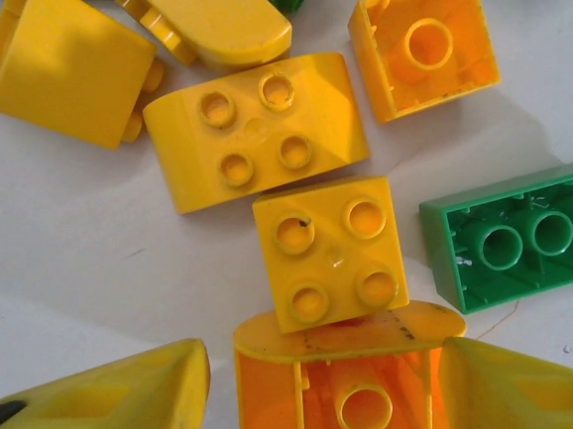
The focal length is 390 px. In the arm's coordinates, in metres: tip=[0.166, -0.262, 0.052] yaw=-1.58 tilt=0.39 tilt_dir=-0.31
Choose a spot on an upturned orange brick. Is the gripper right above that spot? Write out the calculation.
Upturned orange brick: at (287, 391)
Spot straight below the gripper: (324, 358)
Gap right in the picture ≈ -0.009 m
Gap up in the picture ≈ -0.007 m
Picture right, in the arm's axes = (cos(yaw), sin(yaw)) = (cos(-1.58), sin(-1.58)) = (-0.009, -1.000)
Picture up, in the arm's axes = (-sin(yaw), cos(yaw)) = (1.000, -0.009)
Move = gap right * picture right + gap up * picture up = -0.009 * (-0.009, -1.000) + (-0.007) * (1.000, -0.009) = (-0.007, 0.009) m
Goal = tip + move = (0.166, -0.262) + (-0.007, 0.009) = (0.159, -0.253) m
Distance to move = sqrt((-0.007)^2 + 0.009^2) = 0.011 m
Lined up (within 0.02 m)? 0.011 < 0.02, so yes
